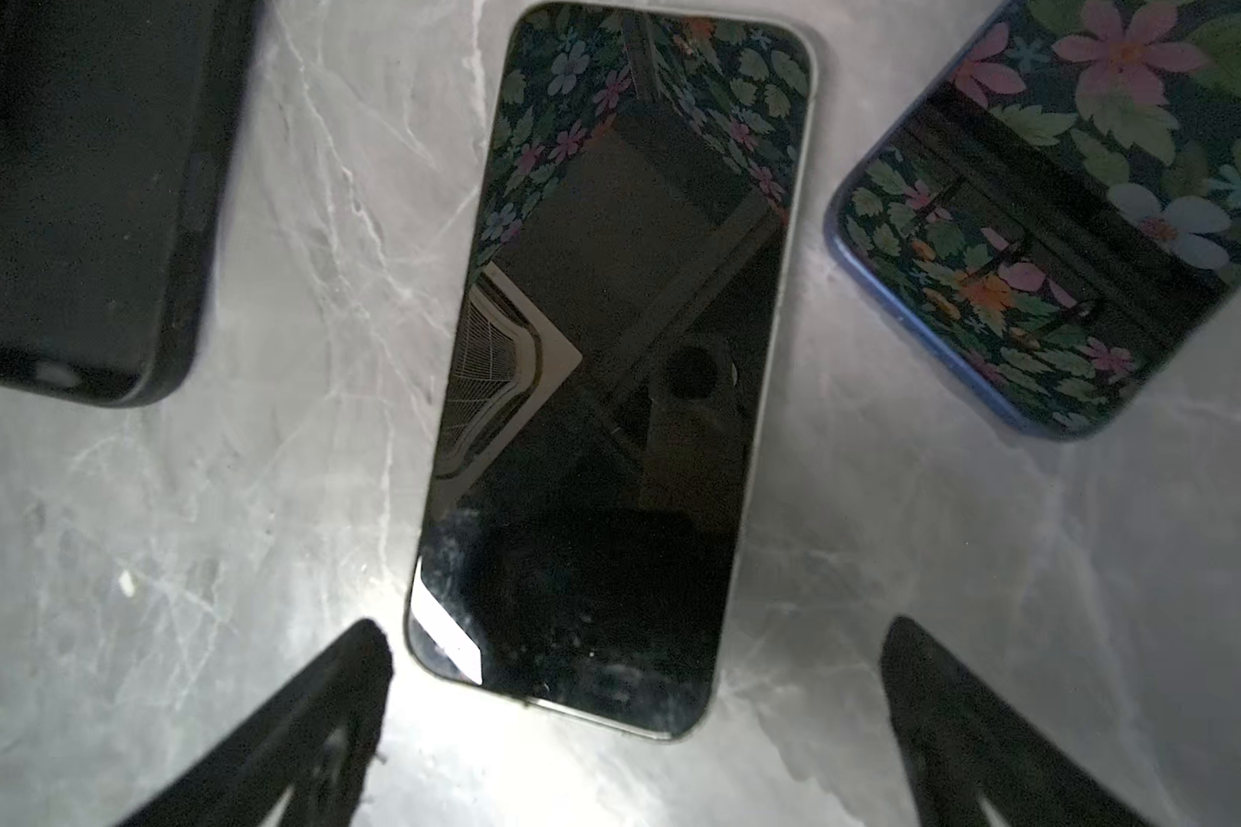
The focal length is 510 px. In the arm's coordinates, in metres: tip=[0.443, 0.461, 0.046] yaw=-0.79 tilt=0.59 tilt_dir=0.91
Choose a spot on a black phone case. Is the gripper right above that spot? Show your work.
Black phone case: pixel (60, 266)
Where the gripper would land: (629, 605)
Gap right in the picture: about -0.147 m
Gap up in the picture: about 0.076 m
Picture right, in the arm's axes = (cos(yaw), sin(yaw)) = (cos(-0.79), sin(-0.79)) = (0.704, -0.710)
Picture up, in the arm's axes = (-sin(yaw), cos(yaw)) = (0.710, 0.704)
Move = gap right * picture right + gap up * picture up = -0.147 * (0.704, -0.710) + 0.076 * (0.710, 0.704) = (-0.050, 0.158) m
Goal = tip + move = (0.443, 0.461) + (-0.050, 0.158) = (0.393, 0.619) m
Distance to move = sqrt((-0.050)^2 + 0.158^2) = 0.166 m
Lined up (within 0.02 m)? 0.166 >= 0.02, so no
